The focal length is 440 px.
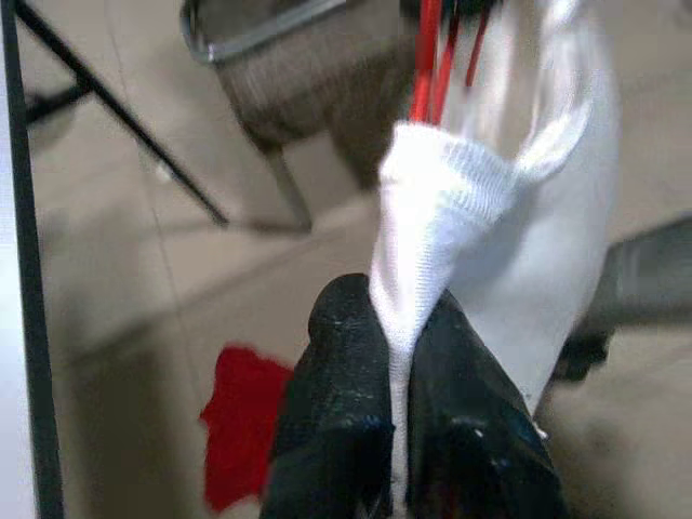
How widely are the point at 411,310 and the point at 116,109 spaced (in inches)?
33.53

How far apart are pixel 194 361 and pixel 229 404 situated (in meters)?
0.137

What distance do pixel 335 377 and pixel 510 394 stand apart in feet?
0.080

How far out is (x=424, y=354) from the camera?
64 mm

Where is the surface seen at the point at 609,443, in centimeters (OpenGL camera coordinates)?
(49.4, -35.1, -83.9)

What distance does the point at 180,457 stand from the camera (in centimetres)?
91.7

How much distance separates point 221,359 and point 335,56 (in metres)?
0.670

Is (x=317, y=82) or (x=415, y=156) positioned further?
(x=317, y=82)

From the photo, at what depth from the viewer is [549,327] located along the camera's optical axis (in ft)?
0.403

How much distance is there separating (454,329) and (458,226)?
16mm

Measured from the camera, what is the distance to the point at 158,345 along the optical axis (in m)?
1.022

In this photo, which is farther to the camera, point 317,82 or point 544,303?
point 317,82

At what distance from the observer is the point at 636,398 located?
857 millimetres

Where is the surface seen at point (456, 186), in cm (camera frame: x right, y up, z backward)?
(1.5, 1.1, -6.5)

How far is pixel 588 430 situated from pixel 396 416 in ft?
3.130

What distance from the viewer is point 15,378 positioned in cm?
25.2

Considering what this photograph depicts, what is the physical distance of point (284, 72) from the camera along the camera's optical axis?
697 millimetres

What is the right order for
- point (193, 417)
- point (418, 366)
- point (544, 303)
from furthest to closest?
point (193, 417) > point (544, 303) > point (418, 366)

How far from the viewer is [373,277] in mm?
74

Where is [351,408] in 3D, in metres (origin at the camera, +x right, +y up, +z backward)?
(0.000, -0.019, -0.058)

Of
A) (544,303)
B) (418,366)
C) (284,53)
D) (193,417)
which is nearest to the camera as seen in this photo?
(418,366)

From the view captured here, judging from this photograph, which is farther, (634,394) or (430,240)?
(634,394)

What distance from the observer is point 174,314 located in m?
1.046
